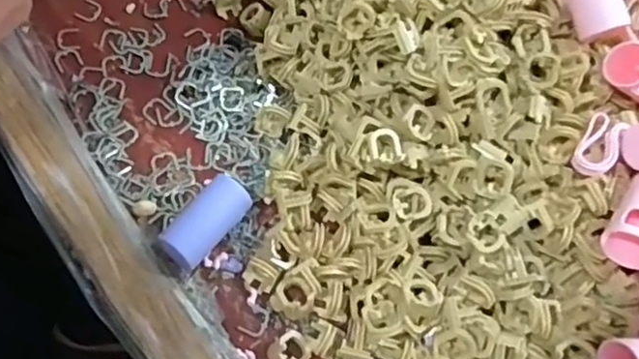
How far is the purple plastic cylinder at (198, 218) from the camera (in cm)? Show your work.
Endpoints: (241, 183), (168, 260)
Real size ≈ 7.1 cm
Apparent size = √((241 − 168)² + (260 − 183)²) = 106 px
Focal length ≈ 620 px
Depth = focal length × real size / apparent size = 620 × 7.1 / 106 = 41.5 cm
